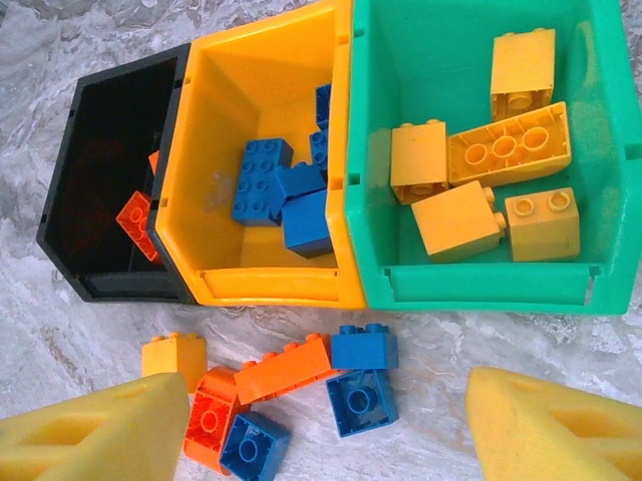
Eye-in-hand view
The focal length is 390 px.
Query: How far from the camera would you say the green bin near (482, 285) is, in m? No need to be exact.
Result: 0.19
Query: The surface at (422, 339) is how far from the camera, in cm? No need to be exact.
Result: 23
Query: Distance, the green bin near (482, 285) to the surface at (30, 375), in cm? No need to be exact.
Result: 41
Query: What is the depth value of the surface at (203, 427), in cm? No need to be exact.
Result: 25
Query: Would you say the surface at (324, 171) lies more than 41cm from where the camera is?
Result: No
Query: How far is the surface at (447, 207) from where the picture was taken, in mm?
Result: 213
